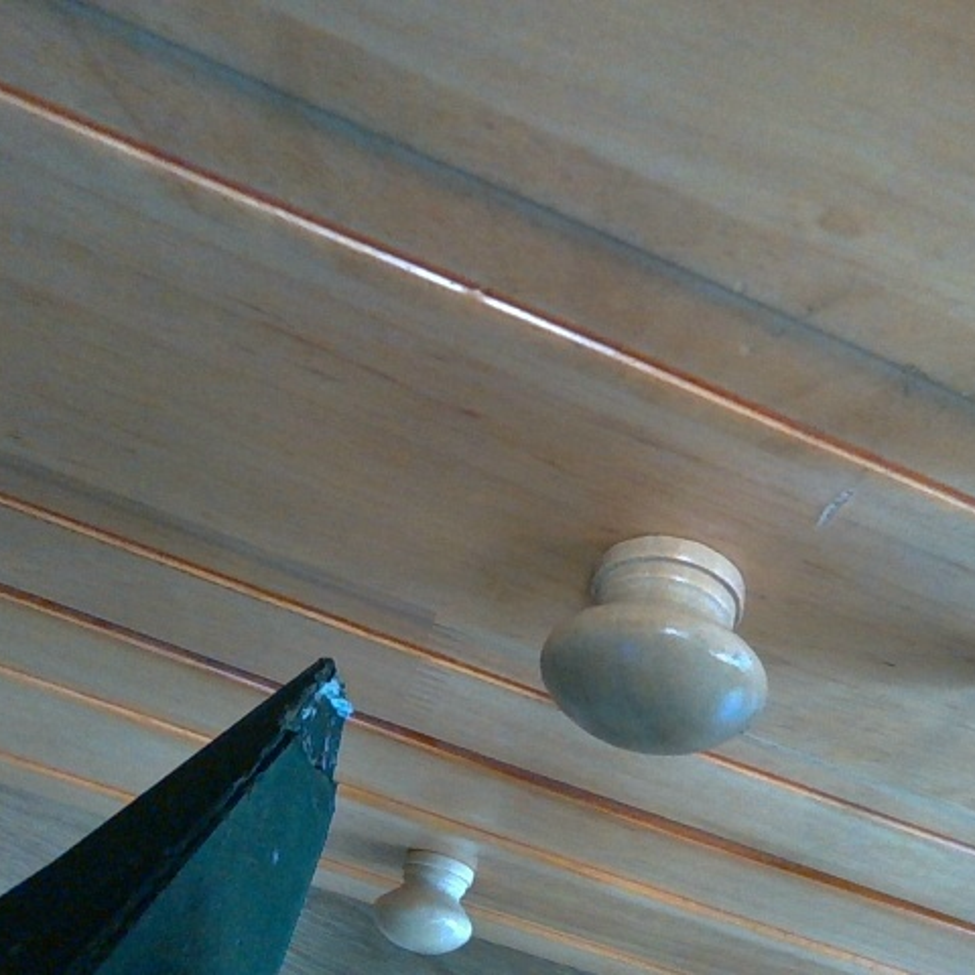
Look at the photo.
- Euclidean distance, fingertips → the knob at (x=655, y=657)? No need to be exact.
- About 2 centimeters
